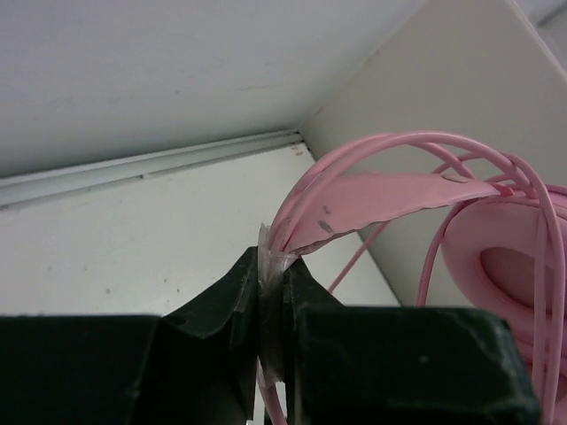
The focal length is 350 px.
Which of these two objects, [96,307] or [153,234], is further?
[153,234]

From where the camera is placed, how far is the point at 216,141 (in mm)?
810

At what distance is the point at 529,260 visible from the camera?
6.90 inches

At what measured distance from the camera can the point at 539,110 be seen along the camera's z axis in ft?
2.087

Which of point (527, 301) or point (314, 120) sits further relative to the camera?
point (314, 120)

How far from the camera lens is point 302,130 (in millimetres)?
1033

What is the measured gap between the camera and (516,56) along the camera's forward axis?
25.22 inches

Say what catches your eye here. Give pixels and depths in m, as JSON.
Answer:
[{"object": "earcup", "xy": [514, 265], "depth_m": 0.183}, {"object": "thin pink headband", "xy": [380, 199], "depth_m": 0.139}]

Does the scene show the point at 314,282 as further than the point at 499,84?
No

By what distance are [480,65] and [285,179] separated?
480mm

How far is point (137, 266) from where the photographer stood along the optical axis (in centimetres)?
54.6

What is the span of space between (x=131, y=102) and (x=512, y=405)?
0.599 metres

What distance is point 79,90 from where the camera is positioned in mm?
456

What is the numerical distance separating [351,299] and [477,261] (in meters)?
0.643

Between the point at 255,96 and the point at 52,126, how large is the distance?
384 millimetres

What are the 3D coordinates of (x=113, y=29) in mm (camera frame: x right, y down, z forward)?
(-203, -219, 403)

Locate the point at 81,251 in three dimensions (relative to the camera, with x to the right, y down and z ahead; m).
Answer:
(-0.303, 0.056, 0.505)

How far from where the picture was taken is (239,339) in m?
0.077
